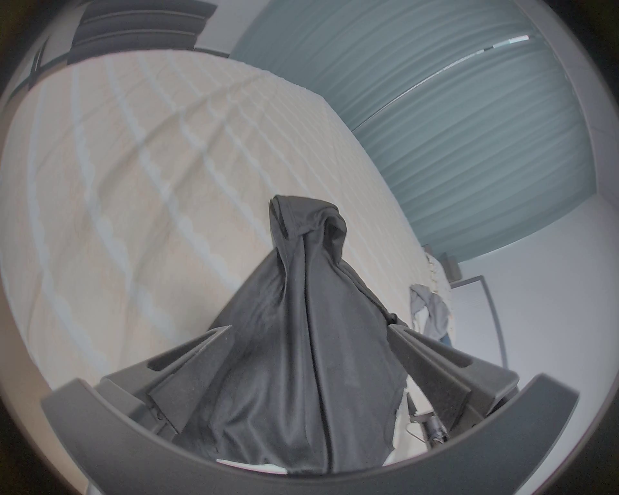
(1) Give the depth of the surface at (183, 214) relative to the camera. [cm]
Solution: 15.0
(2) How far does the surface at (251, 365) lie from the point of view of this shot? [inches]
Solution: 5.5
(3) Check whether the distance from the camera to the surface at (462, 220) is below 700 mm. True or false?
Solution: false
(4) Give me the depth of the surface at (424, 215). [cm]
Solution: 135.3
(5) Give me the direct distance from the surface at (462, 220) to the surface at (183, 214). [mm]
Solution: 1897
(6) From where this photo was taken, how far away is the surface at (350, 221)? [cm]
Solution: 40.5
